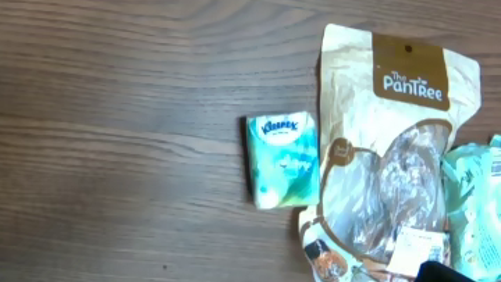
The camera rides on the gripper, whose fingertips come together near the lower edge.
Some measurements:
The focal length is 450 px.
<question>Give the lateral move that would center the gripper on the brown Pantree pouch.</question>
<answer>Right: 17.2 centimeters.</answer>
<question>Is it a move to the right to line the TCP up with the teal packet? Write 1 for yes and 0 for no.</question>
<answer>1</answer>
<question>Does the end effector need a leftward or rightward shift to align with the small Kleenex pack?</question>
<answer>Right.</answer>
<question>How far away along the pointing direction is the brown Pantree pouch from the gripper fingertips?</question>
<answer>28.1 centimeters.</answer>
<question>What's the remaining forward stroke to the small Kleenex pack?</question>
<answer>23.8 centimeters.</answer>
